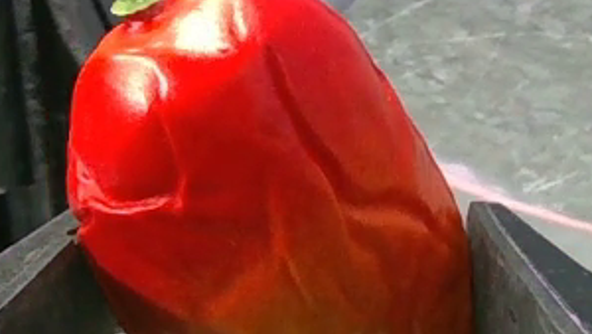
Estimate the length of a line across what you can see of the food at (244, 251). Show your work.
Physical size ≈ 5.1 cm
Edge pixels: (120, 325), (425, 146)
Apparent size = √((425 − 120)² + (325 − 146)²) = 354 px
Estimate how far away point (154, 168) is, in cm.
10.9
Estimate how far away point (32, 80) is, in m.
0.190
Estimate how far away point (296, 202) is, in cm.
11.0
